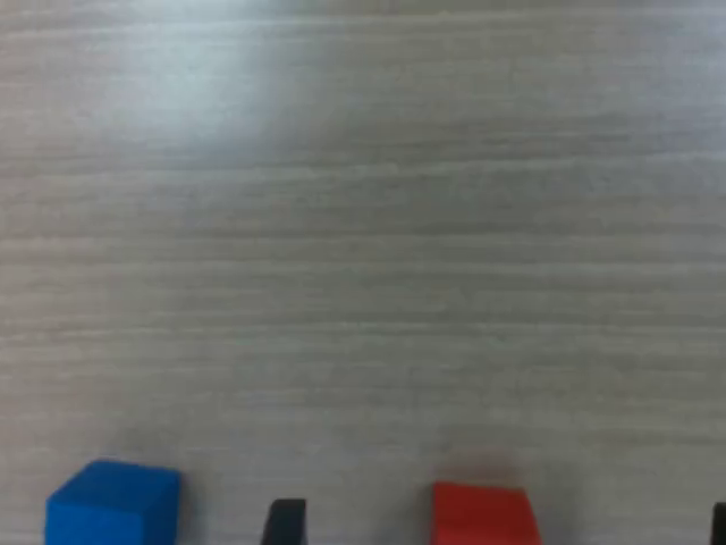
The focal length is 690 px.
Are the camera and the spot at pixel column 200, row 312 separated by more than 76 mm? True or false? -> True
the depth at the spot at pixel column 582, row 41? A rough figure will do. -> About 172 mm
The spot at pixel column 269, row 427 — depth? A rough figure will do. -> About 192 mm
